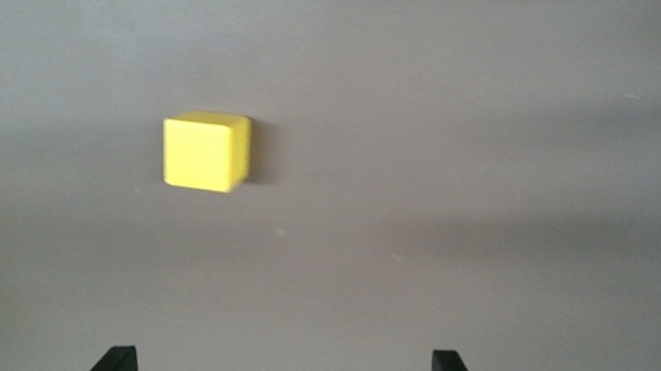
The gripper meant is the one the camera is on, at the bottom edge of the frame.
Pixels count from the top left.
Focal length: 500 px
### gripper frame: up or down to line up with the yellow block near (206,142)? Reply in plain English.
For pointing at the yellow block near (206,142), the required vertical shift in the gripper's own frame is up.

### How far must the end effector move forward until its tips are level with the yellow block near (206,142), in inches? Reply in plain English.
The remaining forward travel before the fingers are even with the yellow block near (206,142) is 7.9 inches.

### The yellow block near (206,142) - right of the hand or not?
No.

